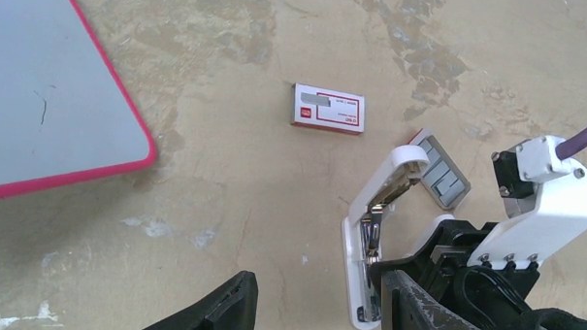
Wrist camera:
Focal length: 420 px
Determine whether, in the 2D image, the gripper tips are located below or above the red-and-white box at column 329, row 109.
below
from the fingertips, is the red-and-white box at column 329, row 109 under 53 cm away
yes
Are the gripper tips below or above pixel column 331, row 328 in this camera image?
above
